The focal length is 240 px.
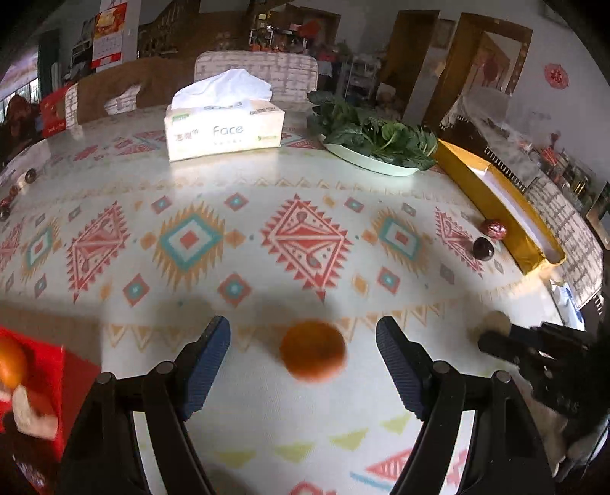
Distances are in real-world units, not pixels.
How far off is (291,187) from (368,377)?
176 mm

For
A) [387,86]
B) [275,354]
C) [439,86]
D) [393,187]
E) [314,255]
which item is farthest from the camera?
[387,86]

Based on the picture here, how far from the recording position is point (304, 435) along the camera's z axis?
3.68 inches

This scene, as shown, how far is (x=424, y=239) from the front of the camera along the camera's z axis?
0.689ft

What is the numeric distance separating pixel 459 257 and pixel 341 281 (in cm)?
14.4

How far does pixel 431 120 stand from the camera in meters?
2.00

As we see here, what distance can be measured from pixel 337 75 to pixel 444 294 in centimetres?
382.2

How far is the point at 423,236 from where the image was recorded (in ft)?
0.70

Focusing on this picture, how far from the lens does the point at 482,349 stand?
0.423ft

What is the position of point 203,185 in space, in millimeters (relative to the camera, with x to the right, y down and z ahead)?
(-95, -67, 200)

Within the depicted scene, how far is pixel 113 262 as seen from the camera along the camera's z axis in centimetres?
13.1

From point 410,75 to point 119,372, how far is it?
3448 mm

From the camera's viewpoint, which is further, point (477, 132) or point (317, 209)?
point (477, 132)

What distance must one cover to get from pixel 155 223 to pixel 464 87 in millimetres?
2945

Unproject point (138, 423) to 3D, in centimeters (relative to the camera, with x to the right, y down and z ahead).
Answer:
(-8.6, 8.7, 7.5)

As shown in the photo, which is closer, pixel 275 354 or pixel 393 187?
pixel 275 354

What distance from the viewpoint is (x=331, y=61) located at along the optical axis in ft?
6.17

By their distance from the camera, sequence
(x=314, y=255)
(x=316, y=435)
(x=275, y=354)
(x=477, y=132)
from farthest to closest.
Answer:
1. (x=477, y=132)
2. (x=314, y=255)
3. (x=275, y=354)
4. (x=316, y=435)

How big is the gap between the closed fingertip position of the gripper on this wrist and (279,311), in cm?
1.6

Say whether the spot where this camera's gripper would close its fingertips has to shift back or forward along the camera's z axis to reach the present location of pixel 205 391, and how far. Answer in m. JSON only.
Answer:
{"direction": "back", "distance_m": 0.054}

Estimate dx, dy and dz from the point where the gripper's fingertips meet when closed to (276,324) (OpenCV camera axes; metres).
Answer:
(-0.016, 0.004, 0.001)

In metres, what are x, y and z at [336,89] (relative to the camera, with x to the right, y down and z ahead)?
(0.508, -2.573, 2.916)

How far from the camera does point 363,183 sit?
0.25 metres

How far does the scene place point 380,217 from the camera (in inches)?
8.48

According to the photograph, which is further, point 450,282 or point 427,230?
point 427,230

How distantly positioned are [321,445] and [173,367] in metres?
0.08

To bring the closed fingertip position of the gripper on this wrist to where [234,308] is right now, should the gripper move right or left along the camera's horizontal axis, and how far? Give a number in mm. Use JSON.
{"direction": "left", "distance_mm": 41}
